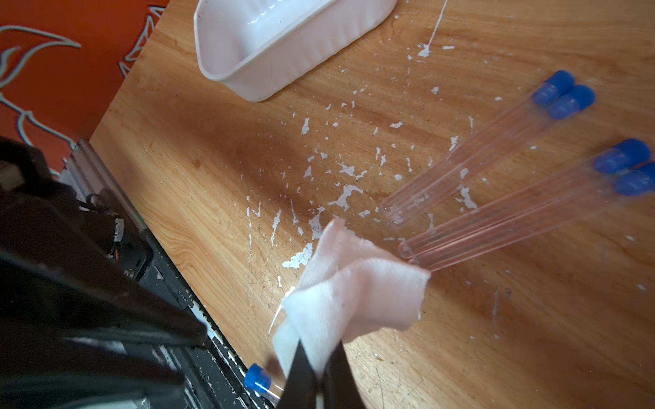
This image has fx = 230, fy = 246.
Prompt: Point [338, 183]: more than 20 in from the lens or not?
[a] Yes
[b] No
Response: [b] No

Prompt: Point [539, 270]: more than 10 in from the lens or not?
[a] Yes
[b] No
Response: [b] No

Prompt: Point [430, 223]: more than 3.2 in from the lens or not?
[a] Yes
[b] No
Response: [a] Yes

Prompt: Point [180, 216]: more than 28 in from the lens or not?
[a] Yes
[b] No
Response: [b] No

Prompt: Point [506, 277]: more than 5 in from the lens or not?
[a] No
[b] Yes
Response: [b] Yes

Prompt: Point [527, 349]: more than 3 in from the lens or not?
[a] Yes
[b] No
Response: [a] Yes

